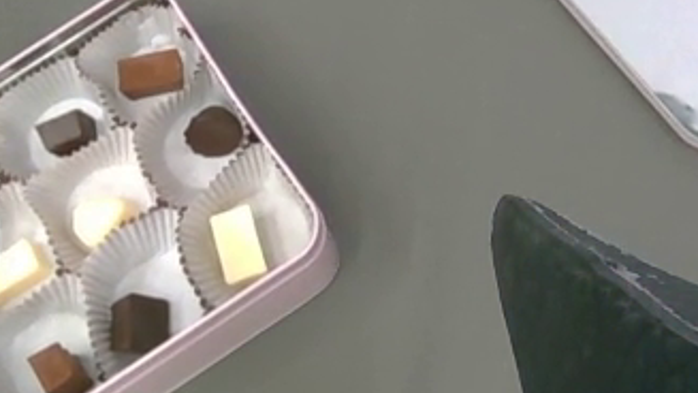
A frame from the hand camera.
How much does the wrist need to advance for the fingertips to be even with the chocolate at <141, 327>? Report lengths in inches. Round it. Along the tool axis, the chocolate at <141, 327> sits beyond the tool tip by 4 in.
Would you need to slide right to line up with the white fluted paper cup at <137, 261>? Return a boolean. false
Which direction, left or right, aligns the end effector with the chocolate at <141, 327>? Relative to the gripper, the chocolate at <141, 327> is on the left.
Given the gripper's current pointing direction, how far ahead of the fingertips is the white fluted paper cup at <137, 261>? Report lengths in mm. The approach-axis offset between the TCP and the white fluted paper cup at <137, 261> is 128 mm.
